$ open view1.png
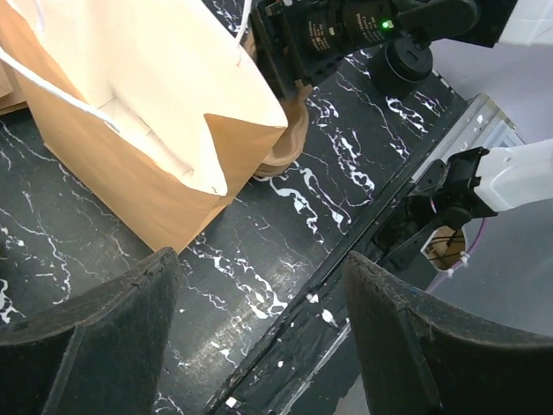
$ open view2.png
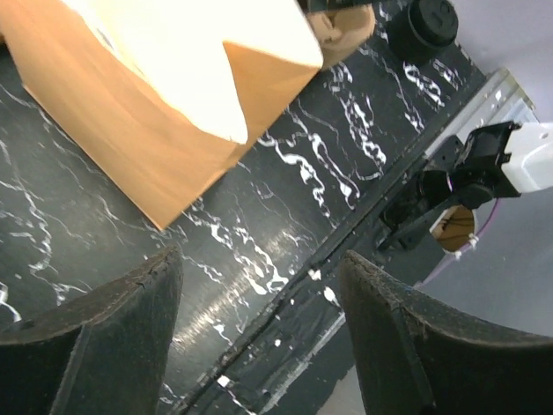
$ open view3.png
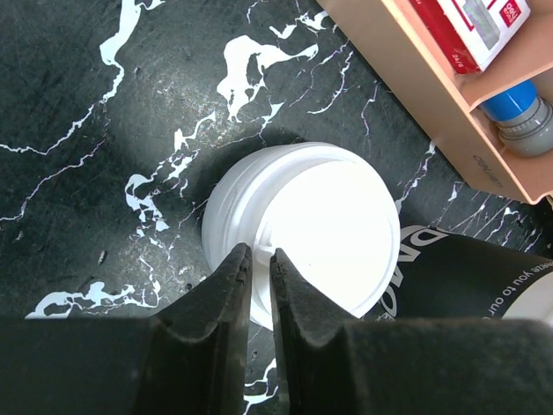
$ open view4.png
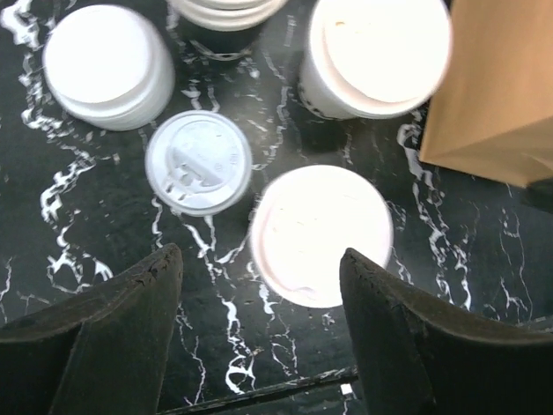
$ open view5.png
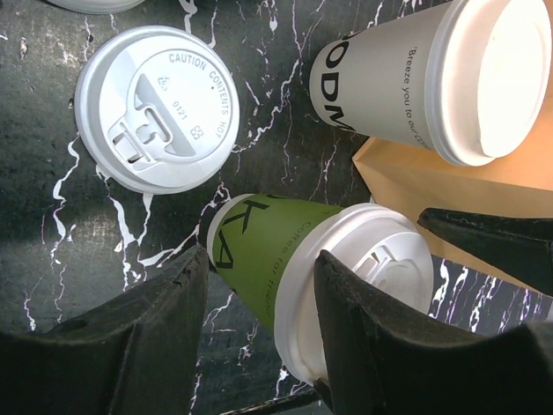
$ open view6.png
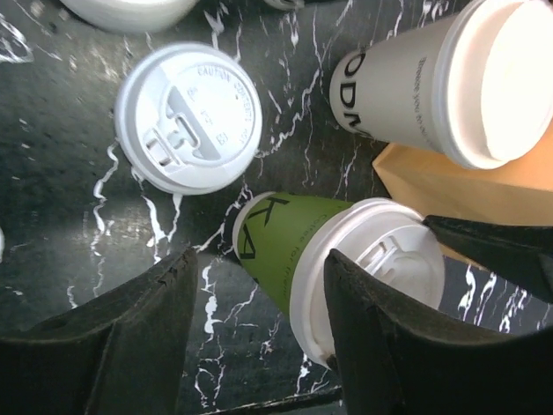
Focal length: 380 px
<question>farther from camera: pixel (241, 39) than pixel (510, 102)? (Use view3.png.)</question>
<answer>nope</answer>
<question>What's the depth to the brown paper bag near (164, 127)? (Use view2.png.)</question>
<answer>roughly 20.0 centimeters</answer>
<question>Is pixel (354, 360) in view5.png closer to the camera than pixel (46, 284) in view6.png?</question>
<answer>yep</answer>
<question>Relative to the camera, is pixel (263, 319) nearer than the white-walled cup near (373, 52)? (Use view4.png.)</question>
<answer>nope</answer>
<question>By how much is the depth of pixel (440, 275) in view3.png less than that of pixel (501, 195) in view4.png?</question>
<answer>17.6 centimeters</answer>
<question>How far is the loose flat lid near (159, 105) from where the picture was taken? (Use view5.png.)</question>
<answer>roughly 19.6 centimeters</answer>
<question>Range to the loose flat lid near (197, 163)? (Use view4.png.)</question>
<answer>roughly 31.5 centimeters</answer>
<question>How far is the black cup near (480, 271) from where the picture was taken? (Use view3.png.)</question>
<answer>roughly 18.1 centimeters</answer>
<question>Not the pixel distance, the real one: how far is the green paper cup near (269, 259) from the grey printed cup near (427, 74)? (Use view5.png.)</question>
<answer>roughly 11.1 centimeters</answer>
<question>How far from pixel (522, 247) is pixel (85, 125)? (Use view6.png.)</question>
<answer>roughly 21.5 centimeters</answer>
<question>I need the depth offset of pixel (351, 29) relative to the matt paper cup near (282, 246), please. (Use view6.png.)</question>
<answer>roughly 8.3 centimeters</answer>
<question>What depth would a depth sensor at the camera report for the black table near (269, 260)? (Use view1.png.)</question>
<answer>roughly 51.0 centimeters</answer>
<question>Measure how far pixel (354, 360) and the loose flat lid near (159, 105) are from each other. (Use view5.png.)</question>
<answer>roughly 16.2 centimeters</answer>
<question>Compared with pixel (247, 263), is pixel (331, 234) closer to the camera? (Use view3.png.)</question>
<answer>nope</answer>
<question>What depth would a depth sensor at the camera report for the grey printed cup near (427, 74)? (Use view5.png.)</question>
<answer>roughly 17.5 centimeters</answer>
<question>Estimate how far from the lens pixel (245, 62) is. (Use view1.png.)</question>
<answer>roughly 25.4 centimeters</answer>
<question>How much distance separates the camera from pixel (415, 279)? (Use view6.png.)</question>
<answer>roughly 18.7 centimeters</answer>
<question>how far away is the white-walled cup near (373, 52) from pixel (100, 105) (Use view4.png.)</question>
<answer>roughly 19.4 centimeters</answer>
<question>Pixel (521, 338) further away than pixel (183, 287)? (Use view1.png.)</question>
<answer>nope</answer>
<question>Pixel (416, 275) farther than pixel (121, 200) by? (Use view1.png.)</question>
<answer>roughly 21.2 centimeters</answer>
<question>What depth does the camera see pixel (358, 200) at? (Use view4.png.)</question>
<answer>roughly 23.1 centimeters</answer>
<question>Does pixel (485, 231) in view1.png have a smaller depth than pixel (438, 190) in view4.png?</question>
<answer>nope</answer>
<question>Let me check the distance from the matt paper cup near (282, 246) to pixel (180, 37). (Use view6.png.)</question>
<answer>roughly 13.5 centimeters</answer>
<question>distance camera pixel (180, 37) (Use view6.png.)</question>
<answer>roughly 22.1 centimeters</answer>
